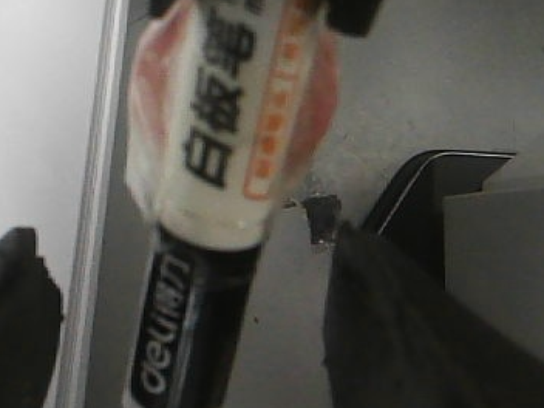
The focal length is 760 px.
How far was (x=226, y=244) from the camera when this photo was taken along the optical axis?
9.8cm

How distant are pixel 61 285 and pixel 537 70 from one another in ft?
3.150

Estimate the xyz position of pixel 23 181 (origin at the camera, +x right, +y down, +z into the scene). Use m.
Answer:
(-0.120, -0.010, 0.359)

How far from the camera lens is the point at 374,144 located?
1135 millimetres

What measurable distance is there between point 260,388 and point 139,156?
3.220 ft

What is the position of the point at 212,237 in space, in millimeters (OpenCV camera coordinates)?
(-8, 4, 98)

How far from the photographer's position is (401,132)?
1.140 m

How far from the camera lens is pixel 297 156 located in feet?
0.334

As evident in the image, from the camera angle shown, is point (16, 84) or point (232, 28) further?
point (16, 84)

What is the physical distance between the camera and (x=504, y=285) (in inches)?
29.81

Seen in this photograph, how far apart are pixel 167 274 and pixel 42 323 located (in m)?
0.026

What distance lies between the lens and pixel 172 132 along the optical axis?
96 millimetres

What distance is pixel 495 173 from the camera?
98.2cm

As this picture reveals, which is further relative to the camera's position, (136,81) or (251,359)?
(251,359)

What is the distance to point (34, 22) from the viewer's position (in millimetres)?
367

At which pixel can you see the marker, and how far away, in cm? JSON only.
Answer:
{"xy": [218, 238], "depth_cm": 9.8}

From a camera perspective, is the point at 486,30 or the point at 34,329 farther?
the point at 486,30

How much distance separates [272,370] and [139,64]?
99.4 centimetres
